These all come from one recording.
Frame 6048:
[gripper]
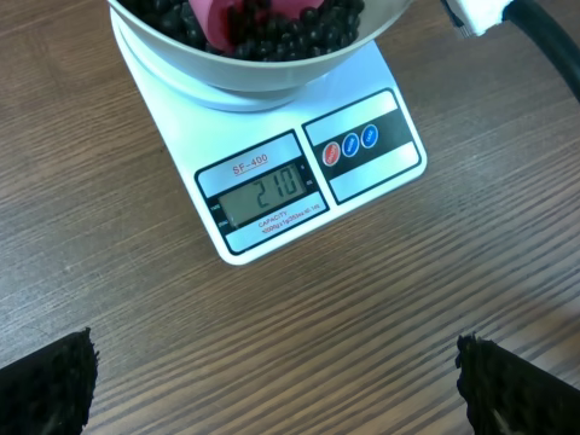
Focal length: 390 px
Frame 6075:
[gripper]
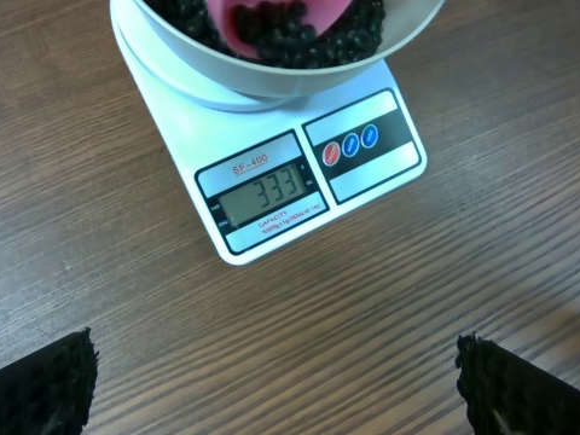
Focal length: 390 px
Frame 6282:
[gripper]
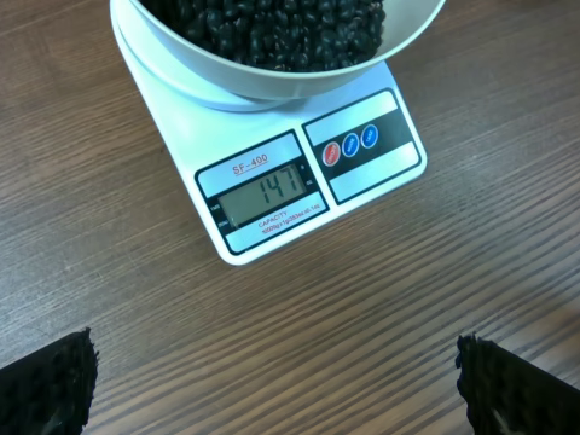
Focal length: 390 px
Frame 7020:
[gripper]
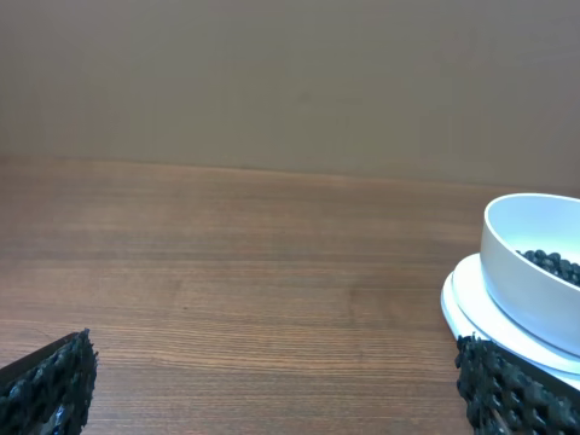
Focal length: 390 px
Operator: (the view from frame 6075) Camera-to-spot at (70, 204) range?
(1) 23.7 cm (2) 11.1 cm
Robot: (1) 23.7 cm
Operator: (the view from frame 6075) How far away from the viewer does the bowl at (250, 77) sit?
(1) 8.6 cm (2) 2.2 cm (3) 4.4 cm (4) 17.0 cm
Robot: (4) 17.0 cm
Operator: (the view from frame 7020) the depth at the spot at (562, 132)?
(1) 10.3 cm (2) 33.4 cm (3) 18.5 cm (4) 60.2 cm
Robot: (4) 60.2 cm
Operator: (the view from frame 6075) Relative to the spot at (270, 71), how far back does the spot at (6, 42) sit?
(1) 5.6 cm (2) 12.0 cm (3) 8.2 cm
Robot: (3) 8.2 cm
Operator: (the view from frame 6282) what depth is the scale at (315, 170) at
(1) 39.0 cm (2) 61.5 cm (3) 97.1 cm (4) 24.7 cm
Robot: (4) 24.7 cm
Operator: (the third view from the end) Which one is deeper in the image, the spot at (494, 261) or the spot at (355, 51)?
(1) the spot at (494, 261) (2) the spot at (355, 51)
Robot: (1) the spot at (494, 261)
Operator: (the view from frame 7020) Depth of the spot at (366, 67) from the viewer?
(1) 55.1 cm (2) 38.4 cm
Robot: (1) 55.1 cm
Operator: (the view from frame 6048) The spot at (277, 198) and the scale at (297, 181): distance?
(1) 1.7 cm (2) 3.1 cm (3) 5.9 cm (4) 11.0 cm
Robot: (1) 1.7 cm
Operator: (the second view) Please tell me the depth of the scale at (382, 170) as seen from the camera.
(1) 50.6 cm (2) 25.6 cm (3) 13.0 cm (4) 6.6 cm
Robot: (2) 25.6 cm
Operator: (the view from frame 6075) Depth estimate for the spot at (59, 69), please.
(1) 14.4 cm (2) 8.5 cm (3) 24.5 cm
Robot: (3) 24.5 cm
